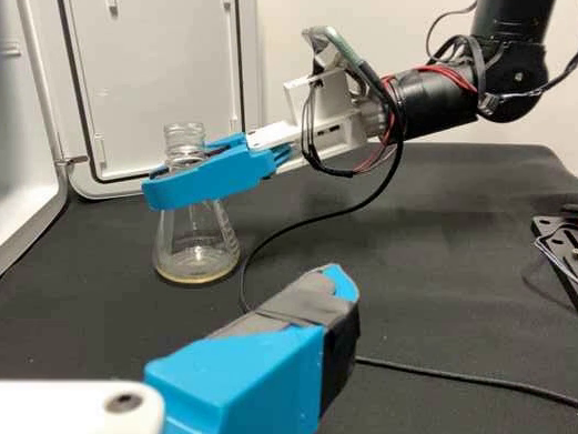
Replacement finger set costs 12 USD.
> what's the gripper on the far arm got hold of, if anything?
a clear conical flask
> Report the depth value at point <179, 60>. Round it. Reply in plain English.
It's roughly 62 cm from the lens.
> How far back from the lens is point <374, 183>? Round it. Reply in plain English.
Its depth is about 66 cm.
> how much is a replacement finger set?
12 USD
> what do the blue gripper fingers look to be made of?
They look like they're made of blue plastic.
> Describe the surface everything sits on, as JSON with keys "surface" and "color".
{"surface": "cloth-like table covering", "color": "black"}
> Point <312, 248> or point <468, 172>: which one is nearer the camera? Reply in plain English.
Point <312, 248>, by the look of it.
> How far away from the viewer does the flask at pixel <194, 242> sit? Round it. Reply in plain English.
Maybe 40 cm.
